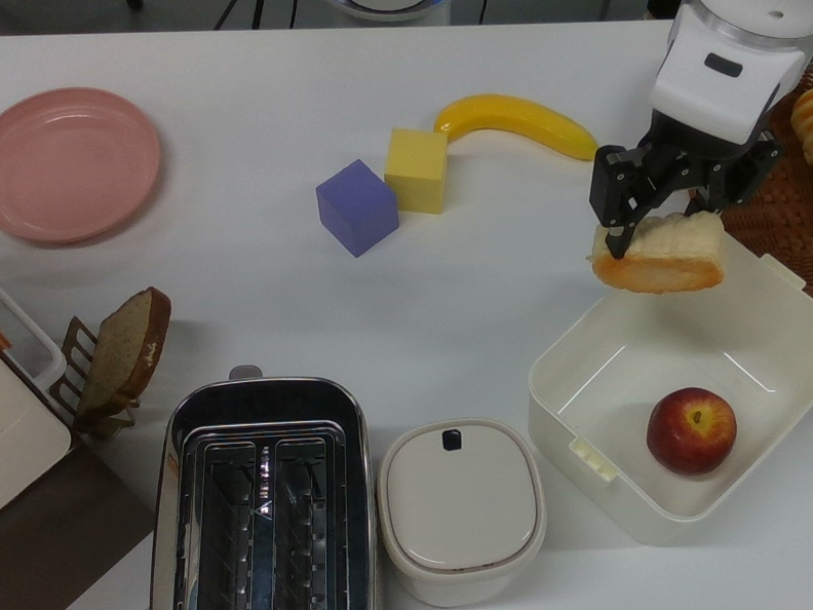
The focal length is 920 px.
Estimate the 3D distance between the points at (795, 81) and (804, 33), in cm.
4.2
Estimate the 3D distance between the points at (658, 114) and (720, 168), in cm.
6.5
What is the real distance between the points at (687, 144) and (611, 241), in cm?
11.4
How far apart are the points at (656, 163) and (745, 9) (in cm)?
13.4
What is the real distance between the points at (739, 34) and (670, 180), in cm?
13.1
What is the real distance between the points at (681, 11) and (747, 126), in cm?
8.7
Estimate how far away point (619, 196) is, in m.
0.650
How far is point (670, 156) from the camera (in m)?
0.632
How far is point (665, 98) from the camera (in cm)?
53.2
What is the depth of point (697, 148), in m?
0.604
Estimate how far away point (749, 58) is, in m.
0.527
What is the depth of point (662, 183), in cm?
64.9
